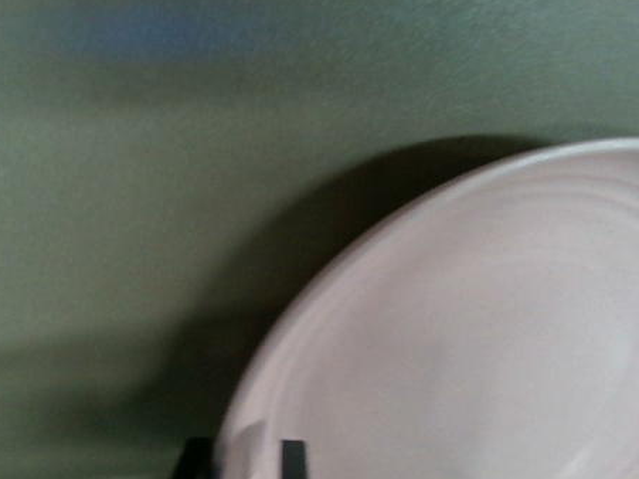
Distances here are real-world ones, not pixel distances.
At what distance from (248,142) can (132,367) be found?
6.8 centimetres

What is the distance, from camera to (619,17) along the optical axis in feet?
0.482

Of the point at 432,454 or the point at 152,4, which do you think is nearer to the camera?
the point at 152,4

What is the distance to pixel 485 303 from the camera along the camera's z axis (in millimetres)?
157

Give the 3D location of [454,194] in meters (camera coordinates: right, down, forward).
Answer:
(0.031, -0.010, 0.131)

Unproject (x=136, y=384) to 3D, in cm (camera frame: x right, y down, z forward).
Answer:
(-5.1, 4.0, 14.6)

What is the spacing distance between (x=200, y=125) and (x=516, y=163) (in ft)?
0.242

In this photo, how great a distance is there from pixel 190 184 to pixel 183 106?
0.71 inches

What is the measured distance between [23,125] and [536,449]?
0.598 feet

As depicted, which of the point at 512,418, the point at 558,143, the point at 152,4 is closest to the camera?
the point at 152,4

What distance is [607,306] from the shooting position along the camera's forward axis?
170mm

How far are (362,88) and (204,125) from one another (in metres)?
0.038

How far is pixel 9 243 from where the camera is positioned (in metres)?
0.123

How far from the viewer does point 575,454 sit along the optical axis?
0.631 ft

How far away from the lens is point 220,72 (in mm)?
123

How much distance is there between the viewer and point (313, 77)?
130 mm

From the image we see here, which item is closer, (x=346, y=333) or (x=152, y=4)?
(x=152, y=4)

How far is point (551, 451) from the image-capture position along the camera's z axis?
189mm

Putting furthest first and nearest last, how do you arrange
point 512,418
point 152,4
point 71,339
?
point 512,418 > point 71,339 > point 152,4

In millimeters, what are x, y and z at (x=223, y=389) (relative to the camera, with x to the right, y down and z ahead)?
(-28, 43, 155)

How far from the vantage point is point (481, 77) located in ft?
0.465
